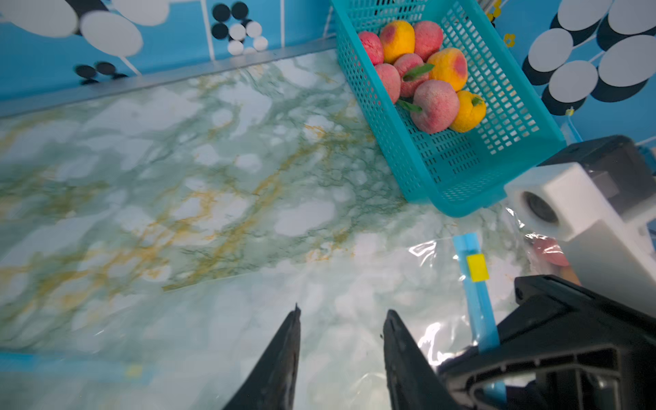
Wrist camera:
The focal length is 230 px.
gap fingertips the pink peach at x=436, y=97:
346 mm.
